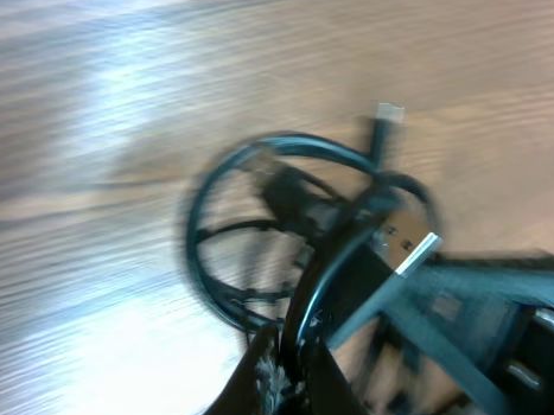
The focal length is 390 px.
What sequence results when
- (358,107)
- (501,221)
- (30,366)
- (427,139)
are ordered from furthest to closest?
(501,221) > (427,139) > (358,107) > (30,366)

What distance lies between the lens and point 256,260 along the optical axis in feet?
0.982

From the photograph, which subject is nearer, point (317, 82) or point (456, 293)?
point (456, 293)

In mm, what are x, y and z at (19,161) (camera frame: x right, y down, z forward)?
(-140, -25, 215)

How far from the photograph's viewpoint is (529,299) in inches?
5.25

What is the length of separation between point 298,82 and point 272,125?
0.123 feet

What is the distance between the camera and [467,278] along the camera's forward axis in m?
0.142

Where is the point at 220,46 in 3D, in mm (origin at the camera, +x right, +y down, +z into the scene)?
(-37, -104, 251)

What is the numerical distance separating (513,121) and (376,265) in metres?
0.398

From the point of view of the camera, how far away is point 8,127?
209 mm

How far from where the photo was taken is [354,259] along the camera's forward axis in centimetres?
12.2

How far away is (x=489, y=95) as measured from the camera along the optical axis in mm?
390

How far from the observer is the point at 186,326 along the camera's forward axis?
0.286 metres

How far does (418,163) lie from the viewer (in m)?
0.363

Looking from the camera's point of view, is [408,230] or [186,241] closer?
[408,230]

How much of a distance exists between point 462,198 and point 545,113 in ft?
0.545

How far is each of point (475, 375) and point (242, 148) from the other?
0.197m

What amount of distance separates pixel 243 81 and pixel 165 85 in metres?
0.053

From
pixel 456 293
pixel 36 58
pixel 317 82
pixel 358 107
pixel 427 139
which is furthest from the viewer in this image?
pixel 427 139

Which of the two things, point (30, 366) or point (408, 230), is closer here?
point (408, 230)

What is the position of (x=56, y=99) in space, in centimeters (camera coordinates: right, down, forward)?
(-12.1, -6.0, 21.6)

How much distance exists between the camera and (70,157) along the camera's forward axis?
0.226 m

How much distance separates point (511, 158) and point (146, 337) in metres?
0.427
